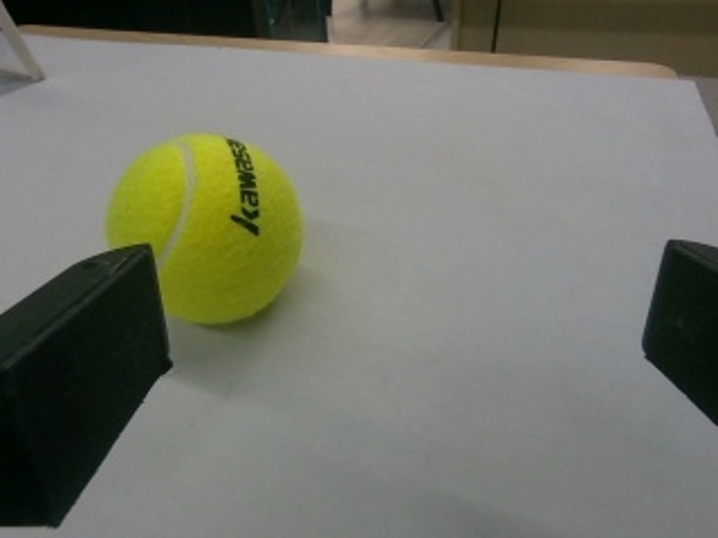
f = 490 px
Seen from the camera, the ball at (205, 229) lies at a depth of 147 mm.
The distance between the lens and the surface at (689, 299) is 79 mm.
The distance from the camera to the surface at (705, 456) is 138 mm.
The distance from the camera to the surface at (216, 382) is 167 mm.
